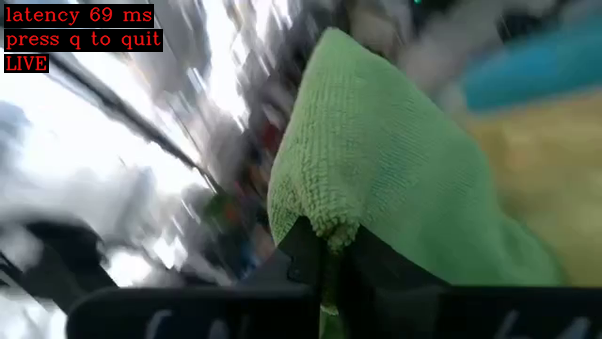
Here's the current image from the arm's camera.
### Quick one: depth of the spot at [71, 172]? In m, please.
2.15 meters

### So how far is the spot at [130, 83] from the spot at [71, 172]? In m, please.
0.77 meters

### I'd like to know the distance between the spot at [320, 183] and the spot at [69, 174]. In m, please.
2.63 meters

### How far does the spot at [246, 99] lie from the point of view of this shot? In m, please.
2.97 meters

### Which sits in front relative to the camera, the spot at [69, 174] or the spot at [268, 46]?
the spot at [69, 174]

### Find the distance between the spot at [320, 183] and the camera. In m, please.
0.09 meters

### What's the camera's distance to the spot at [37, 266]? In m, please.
0.35 meters

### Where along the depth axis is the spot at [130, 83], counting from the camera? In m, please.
2.26 meters

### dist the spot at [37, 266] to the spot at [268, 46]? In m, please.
2.80 meters

